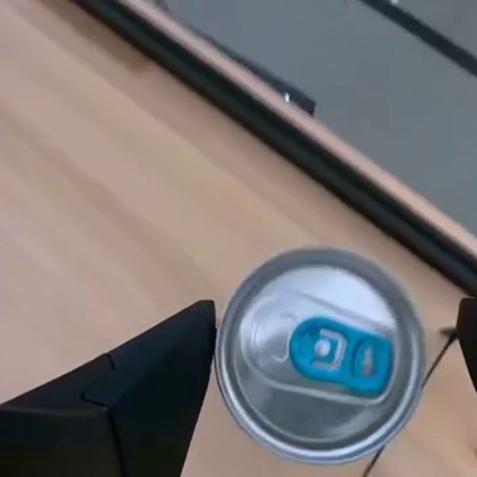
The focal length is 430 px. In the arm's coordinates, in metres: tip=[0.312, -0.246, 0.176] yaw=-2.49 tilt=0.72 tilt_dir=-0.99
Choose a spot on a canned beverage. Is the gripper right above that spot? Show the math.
Canned beverage: pixel (321, 357)
Spot straight below the gripper: (344, 313)
Error right in the picture ≈ -0.007 m
Error up in the picture ≈ -0.011 m
Picture right, in the arm's axes = (cos(yaw), sin(yaw)) = (cos(-2.49), sin(-2.49)) = (-0.795, -0.606)
Picture up, in the arm's axes = (-sin(yaw), cos(yaw)) = (0.606, -0.795)
Move = error right · picture right + error up · picture up = -0.007 · (-0.795, -0.606) + (-0.011) · (0.606, -0.795) = (-0.001, 0.013) m
New position = tip + move = (0.312, -0.246) + (-0.001, 0.013) = (0.311, -0.233) m
Length of the move = √((-0.001)² + 0.013²) = 0.013 m
Lined up (within 0.02 m)? 0.013 < 0.02, so yes
